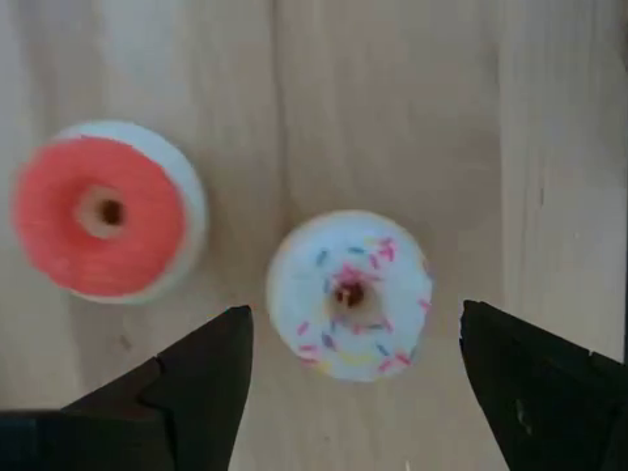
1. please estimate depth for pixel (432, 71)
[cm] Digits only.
12.7
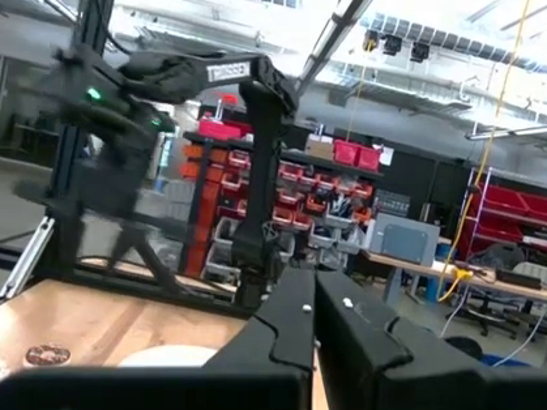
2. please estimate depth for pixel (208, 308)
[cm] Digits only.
76.4
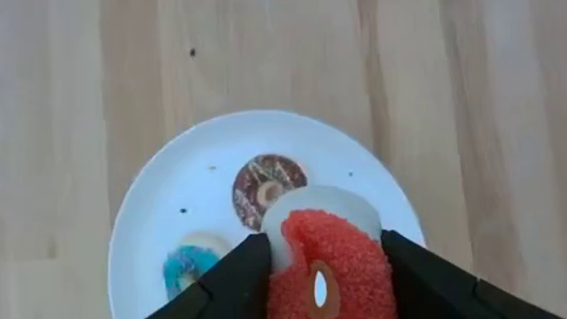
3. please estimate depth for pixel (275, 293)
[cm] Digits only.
9.0
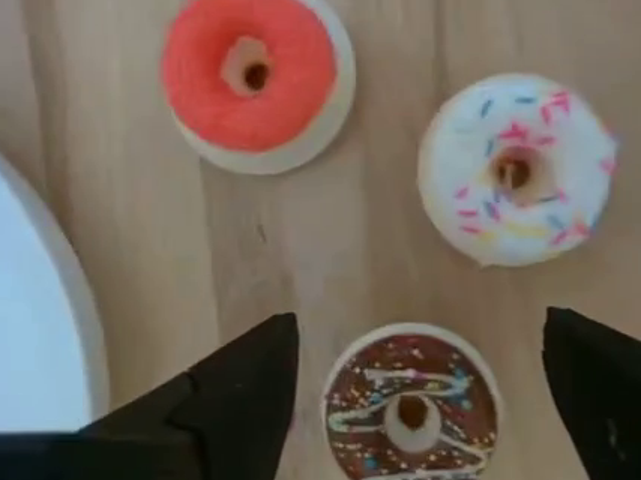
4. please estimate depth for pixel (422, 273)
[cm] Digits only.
13.6
